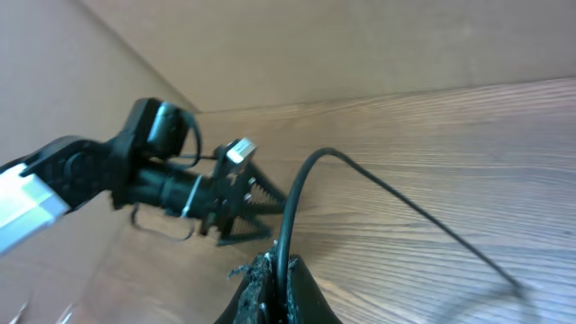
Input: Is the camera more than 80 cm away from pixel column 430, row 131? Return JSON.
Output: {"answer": false}
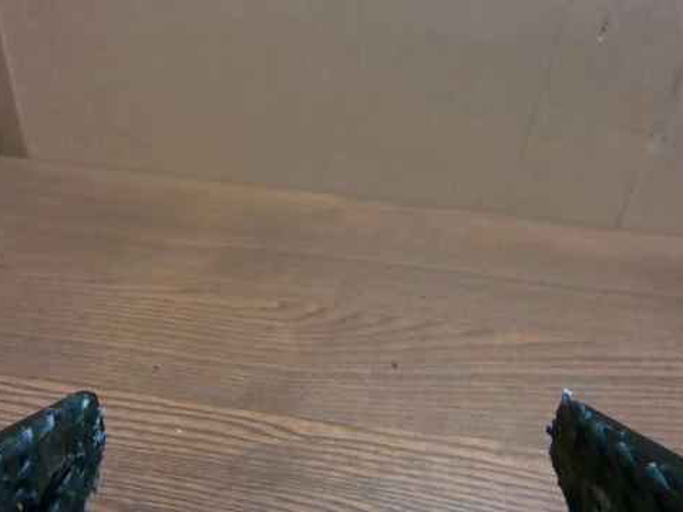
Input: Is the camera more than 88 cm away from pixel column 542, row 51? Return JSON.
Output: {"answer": false}
